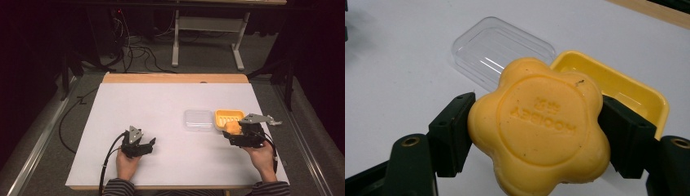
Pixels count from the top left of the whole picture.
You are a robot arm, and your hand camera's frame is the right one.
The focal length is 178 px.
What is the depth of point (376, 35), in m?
0.275
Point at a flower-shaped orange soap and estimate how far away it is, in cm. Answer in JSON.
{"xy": [539, 126], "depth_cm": 6.1}
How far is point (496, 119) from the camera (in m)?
0.062
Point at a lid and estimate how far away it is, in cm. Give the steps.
Pixel: (502, 49)
Endpoints: (457, 69), (530, 34)
Size in pixels = sqrt((530 - 457)^2 + (69 - 34)^2) = 81 px
True size: about 12.6 cm
Depth = focal length * true size / size in pixels = 178 * 12.6 / 81 = 27.7 cm
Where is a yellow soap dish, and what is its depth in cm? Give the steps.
Pixel: (629, 87)
Endpoints: (563, 52), (666, 120)
Size in pixels = sqrt((666 - 563)^2 + (120 - 52)^2) = 123 px
True size: about 12.7 cm
Depth = focal length * true size / size in pixels = 178 * 12.7 / 123 = 18.4 cm
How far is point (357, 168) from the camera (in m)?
0.179
